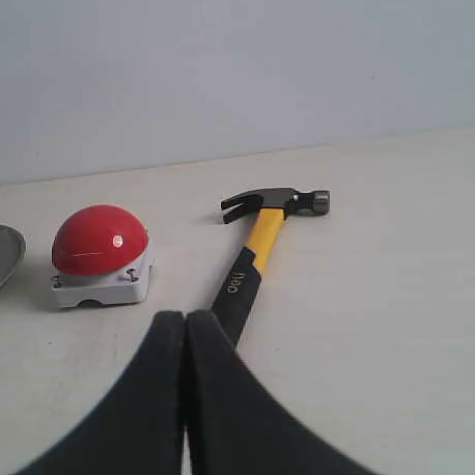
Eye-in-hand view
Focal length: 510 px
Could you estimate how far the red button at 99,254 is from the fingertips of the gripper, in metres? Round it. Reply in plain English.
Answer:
Straight-line range from the fingertips to the red button at 99,254: 0.34 m.
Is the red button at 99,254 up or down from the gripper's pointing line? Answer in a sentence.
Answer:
In gripper coordinates, the vertical direction toward the red button at 99,254 is down.
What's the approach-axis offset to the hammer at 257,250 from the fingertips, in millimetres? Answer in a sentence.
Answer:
The remaining forward travel before the fingers are even with the hammer at 257,250 is 318 mm.
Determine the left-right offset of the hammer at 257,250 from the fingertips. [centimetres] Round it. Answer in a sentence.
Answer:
To line the gripper up with the hammer at 257,250, it needs to move 7 cm right.
